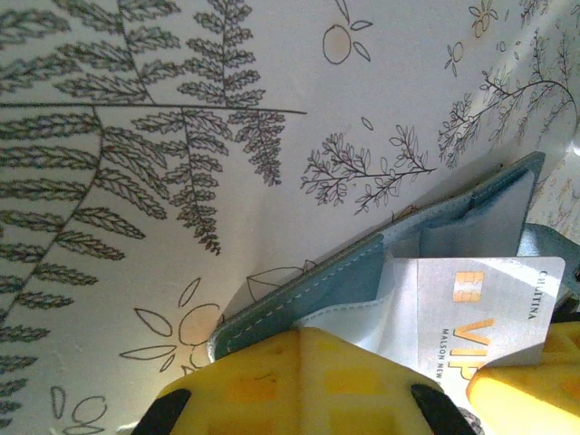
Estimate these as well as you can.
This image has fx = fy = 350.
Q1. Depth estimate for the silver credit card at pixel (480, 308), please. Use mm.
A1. 110 mm from the camera.

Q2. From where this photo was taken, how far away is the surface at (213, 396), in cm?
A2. Approximately 6.2 cm.

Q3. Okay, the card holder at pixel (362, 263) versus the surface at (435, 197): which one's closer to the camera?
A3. the card holder at pixel (362, 263)

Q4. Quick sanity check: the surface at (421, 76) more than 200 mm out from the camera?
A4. no

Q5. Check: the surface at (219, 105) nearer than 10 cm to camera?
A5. yes

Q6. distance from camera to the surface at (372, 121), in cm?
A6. Approximately 9.1 cm.

